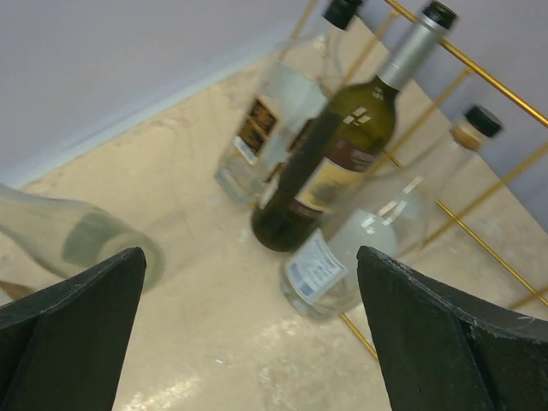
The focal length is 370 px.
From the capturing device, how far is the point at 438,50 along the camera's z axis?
1.705 feet

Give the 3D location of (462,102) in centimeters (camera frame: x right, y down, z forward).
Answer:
(25.7, -14.1, 52.2)

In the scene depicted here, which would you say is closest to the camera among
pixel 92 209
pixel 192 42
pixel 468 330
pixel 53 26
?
pixel 468 330

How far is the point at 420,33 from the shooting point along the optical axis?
0.998 feet

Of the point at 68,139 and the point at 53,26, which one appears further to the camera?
the point at 68,139

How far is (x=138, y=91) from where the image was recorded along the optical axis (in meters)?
0.57

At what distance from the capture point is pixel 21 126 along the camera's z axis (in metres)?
0.52

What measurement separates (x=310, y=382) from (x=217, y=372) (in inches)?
4.38

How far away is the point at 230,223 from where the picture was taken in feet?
1.65

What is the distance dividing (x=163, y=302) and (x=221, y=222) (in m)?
0.13

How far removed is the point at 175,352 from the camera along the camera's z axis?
0.45 meters

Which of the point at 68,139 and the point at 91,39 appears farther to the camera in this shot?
the point at 68,139

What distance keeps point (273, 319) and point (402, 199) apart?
8.73 inches

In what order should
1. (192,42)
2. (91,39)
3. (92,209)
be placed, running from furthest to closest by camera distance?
(192,42) > (91,39) > (92,209)

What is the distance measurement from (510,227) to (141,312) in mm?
475

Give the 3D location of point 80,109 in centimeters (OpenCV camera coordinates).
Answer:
(-29.5, -14.7, 54.9)

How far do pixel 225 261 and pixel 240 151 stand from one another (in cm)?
14.6

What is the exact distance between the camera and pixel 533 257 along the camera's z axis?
1.482 feet

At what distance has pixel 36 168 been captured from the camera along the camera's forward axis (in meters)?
0.57

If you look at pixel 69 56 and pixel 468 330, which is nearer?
pixel 468 330

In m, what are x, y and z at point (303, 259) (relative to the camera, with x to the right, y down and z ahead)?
(0.029, 0.055, 0.377)

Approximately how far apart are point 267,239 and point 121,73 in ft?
1.09

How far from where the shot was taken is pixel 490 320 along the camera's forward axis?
0.07 meters
